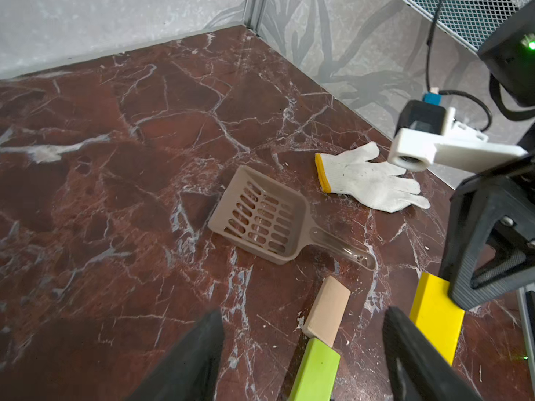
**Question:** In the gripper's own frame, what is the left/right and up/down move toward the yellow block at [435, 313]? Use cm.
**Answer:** The alignment correction needed for the yellow block at [435, 313] in gripper coordinates is 9.4cm to the right and 6.9cm down.

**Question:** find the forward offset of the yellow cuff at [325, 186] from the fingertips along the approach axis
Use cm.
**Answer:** Moving straight along its axis, the tool tip reaches the level of the yellow cuff at [325, 186] after 25.4cm.

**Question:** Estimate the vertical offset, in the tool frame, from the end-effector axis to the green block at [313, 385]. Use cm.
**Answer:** The up/down offset of the green block at [313, 385] from the tool axis, in the gripper's frame, is 15.2cm down.

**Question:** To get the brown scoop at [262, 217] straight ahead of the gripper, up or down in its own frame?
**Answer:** In the gripper frame, pointing straight at the brown scoop at [262, 217] requires the gripper to move down.

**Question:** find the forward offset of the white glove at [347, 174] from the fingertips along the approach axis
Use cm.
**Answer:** Moving straight along its axis, the tool tip reaches the level of the white glove at [347, 174] after 29.4cm.

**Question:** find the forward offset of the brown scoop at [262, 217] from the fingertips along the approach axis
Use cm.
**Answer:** Moving straight along its axis, the tool tip reaches the level of the brown scoop at [262, 217] after 18.4cm.

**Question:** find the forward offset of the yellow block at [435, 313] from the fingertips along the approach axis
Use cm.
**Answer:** Moving straight along its axis, the tool tip reaches the level of the yellow block at [435, 313] after 5.3cm.

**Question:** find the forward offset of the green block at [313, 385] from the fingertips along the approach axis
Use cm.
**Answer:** Moving straight along its axis, the tool tip reaches the level of the green block at [313, 385] after 5.1cm.

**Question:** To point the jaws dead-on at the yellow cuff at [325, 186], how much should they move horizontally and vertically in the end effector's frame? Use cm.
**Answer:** To center the yellow cuff at [325, 186] on the tool axis, the gripper moves 3.3cm to the right and 8.2cm down.

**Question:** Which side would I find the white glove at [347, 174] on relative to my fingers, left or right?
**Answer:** With the gripper as reference, the white glove at [347, 174] sits to the right.

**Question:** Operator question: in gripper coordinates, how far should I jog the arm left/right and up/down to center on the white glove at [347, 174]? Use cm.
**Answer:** To line the gripper up with the white glove at [347, 174] in its own frame, it should move 7.1cm to the right and 8.2cm down.

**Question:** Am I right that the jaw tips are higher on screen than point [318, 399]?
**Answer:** Yes.

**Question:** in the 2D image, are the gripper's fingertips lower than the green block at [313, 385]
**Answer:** No.

